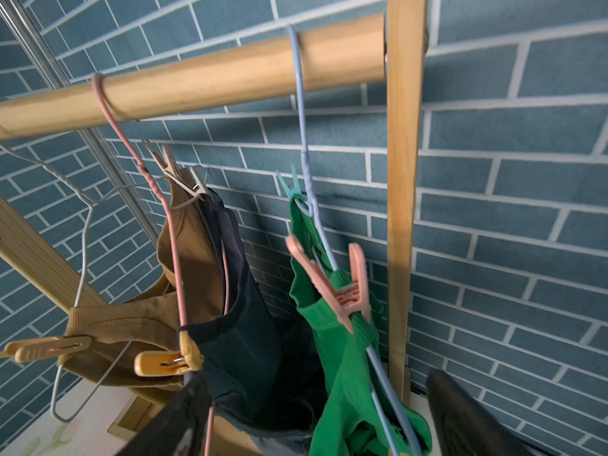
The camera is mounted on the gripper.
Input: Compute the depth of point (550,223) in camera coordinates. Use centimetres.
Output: 23.8 cm
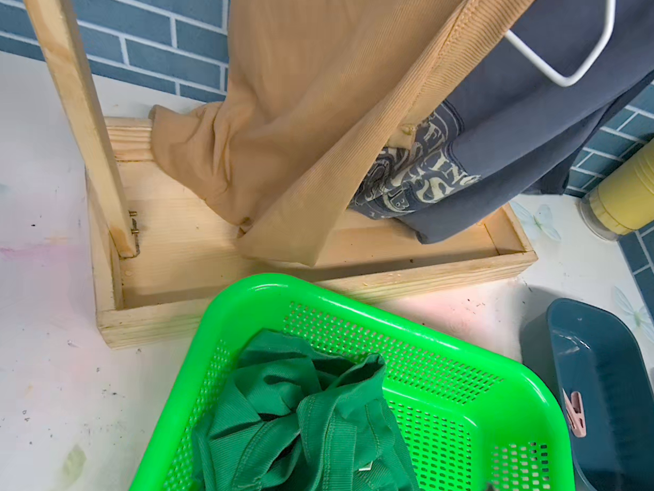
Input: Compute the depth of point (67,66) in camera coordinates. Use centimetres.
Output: 24.0 cm
